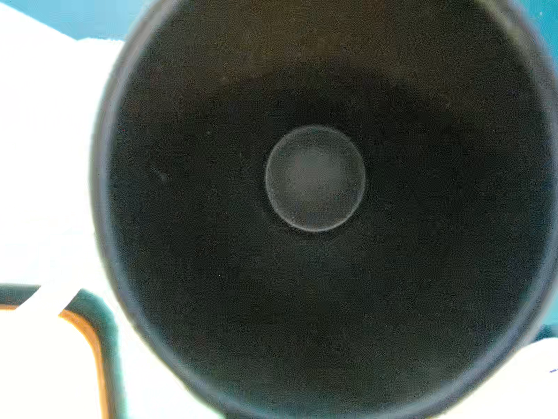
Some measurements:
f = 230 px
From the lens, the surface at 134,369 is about 20.4cm away.
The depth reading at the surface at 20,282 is 19.2cm.
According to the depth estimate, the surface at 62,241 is 18.3cm from the camera.
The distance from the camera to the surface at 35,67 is 16.0cm.
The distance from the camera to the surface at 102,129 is 4.6cm.
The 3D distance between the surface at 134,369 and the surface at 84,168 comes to 14.9cm.
